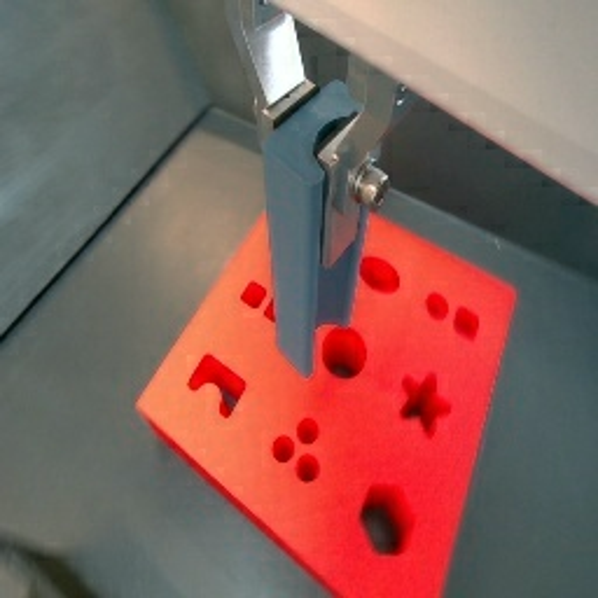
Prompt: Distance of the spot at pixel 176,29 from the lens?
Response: 498 mm

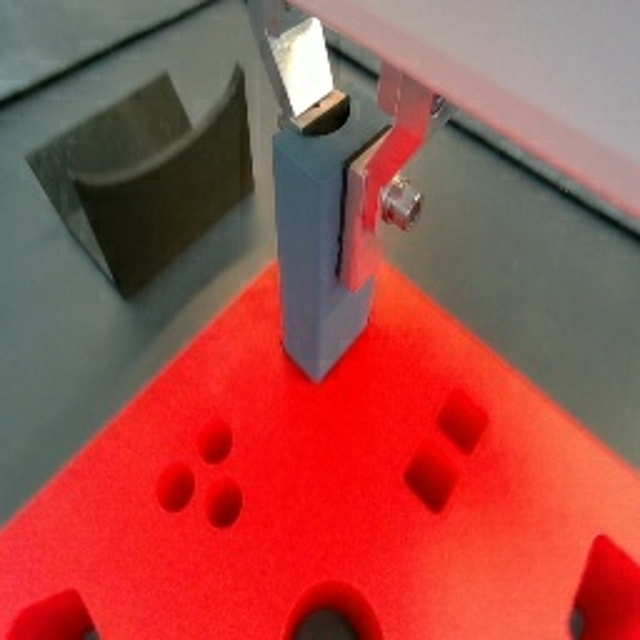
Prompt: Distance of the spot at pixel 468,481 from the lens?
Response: 158 mm

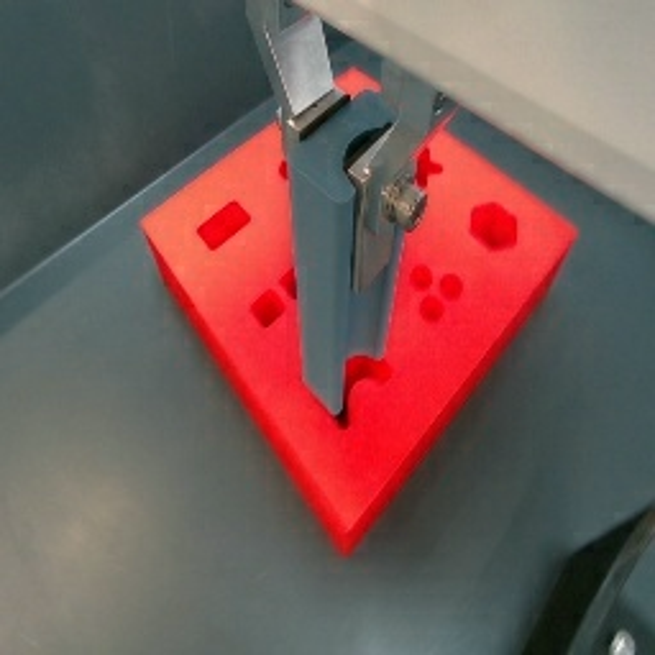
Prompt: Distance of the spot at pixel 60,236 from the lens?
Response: 355 mm

